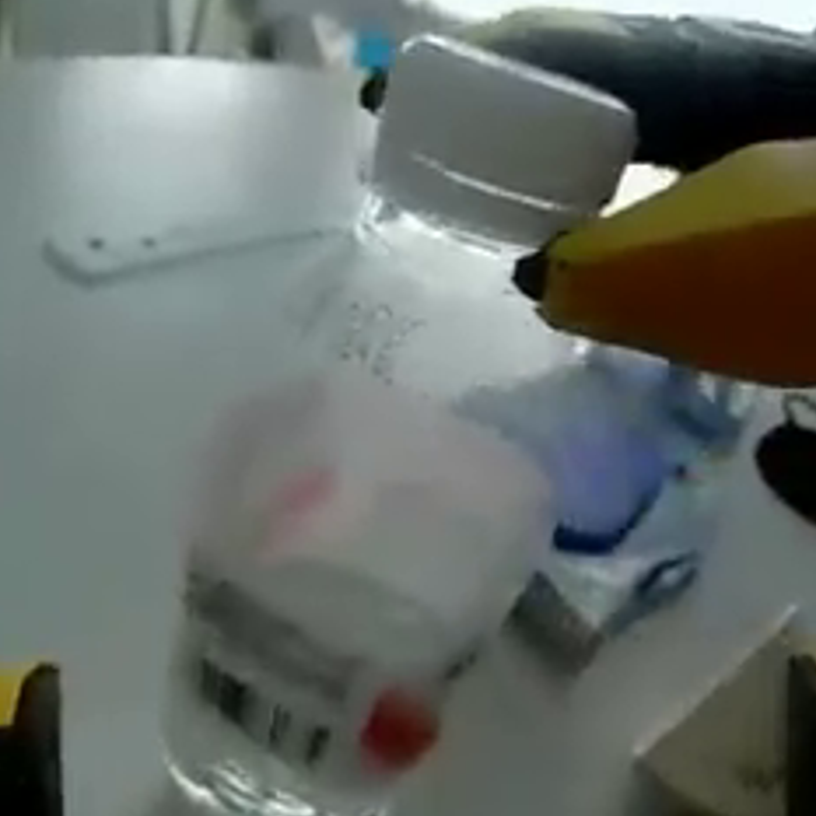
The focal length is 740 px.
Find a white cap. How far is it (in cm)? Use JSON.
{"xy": [499, 148], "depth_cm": 8.2}
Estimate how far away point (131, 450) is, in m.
0.27
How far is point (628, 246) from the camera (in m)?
0.09
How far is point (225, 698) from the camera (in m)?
0.11
